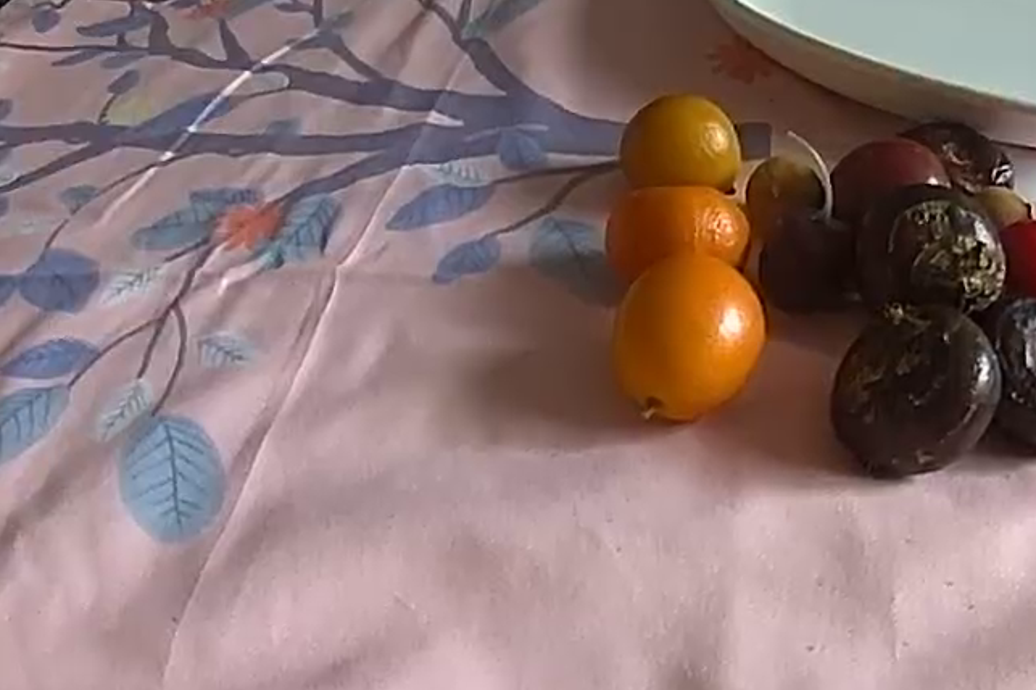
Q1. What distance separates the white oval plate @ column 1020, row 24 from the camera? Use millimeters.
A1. I'd estimate 411 millimeters.

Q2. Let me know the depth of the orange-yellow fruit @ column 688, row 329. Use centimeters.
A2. I'd say 22.7 centimeters.

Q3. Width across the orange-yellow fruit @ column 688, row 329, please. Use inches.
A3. About 1.4 inches across.

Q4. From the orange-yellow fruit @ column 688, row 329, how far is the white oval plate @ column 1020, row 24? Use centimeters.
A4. It's about 29.9 centimeters.

